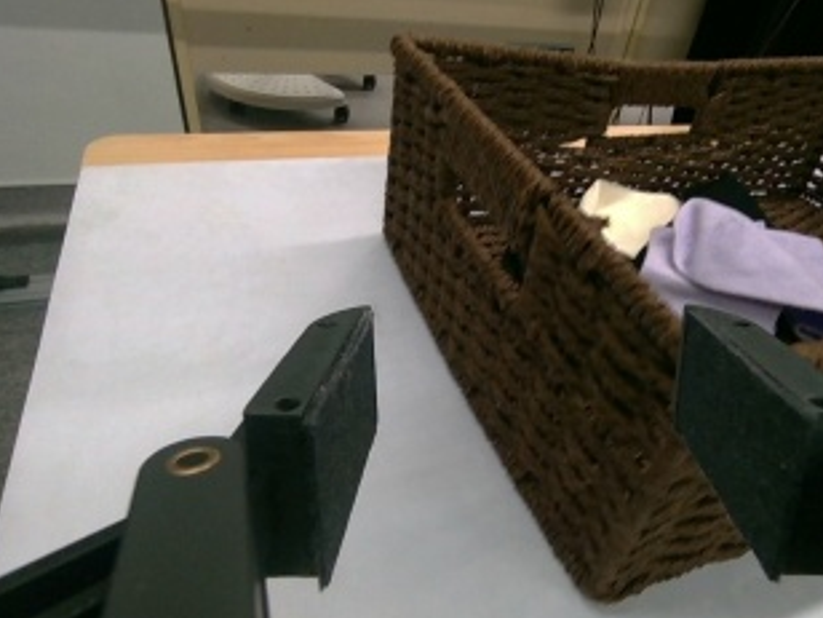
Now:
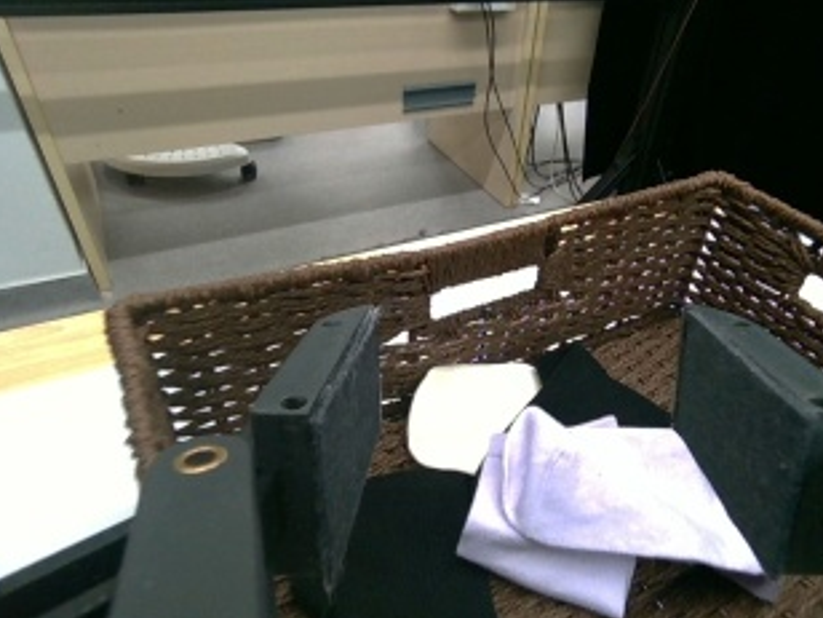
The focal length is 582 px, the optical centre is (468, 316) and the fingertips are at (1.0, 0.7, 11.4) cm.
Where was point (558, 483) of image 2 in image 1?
[727, 240]
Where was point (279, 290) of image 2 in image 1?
[509, 61]
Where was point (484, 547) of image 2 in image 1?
[659, 288]
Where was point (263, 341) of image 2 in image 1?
[484, 107]
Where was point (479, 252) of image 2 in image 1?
[659, 76]
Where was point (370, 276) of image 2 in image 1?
[575, 71]
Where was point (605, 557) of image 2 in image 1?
[757, 310]
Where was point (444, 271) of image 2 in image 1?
[629, 86]
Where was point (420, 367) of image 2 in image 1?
[590, 175]
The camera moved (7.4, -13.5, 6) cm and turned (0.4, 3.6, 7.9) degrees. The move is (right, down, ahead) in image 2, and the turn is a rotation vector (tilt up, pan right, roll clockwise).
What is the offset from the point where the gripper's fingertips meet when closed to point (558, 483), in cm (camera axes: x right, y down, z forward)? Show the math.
Same point in image 1: (727, 240)
Lens distortion: small
Corrected for the turn = (727, 240) rotated by (-0.4, -3.6, -7.9) degrees = (672, 214)
Shift in y = 214 − 483 = -269 px
Pixels from centre = 214 − 316 = -102 px
Depth = (focal length × move down − pixels from centre × move ahead) ÷ shift = (582 × (-13.5) − (-102) × 6) ÷ (-269) = (-7857 − (-612)) ÷ (-269) = -7245 ÷ (-269) = 26.9 cm
Right of the camera = (x − centre x) × depth ÷ focal length = (558 − 468) × 26.9 ÷ 582 = 4.2 cm
Down from the camera = (y − centre y) × depth ÷ focal length = (483 − 316) × 26.9 ÷ 582 = 7.7 cm
From the fingertips = (right, down, depth) − fingertips = (4.2, 7.7, 26.9) − (1.0, 0.7, 11.4) = (3.2, 7.0, 15.5) cm
Between the fingers? no
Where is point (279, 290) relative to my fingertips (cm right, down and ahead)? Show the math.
Same point in image 1: (509, 61)
Lens distortion: small
Corrected for the turn = (509, 61) rotated by (-0.4, -3.6, -7.9) degrees = (437, 65)
Shift in y = 65 − 290 = -225 px
Pixels from centre = 65 − 316 = -251 px
Depth = (focal length × move down − pixels from centre × move ahead) ÷ shift = (582 × (-13.5) − (-251) × 6) ÷ (-225) = (-7857 − (-1506)) ÷ (-225) = -6351 ÷ (-225) = 28.2 cm
Right of the camera = (x − centre x) × depth ÷ focal length = (279 − 468) × 28.2 ÷ 582 = -9.2 cm
Down from the camera = (y − centre y) × depth ÷ focal length = (290 − 316) × 28.2 ÷ 582 = -1.3 cm
From the fingertips = (right, down, depth) − fingertips = (-9.2, -1.3, 28.2) − (1.0, 0.7, 11.4) = (-10.2, -2.0, 16.8) cm
Between the fingers? no
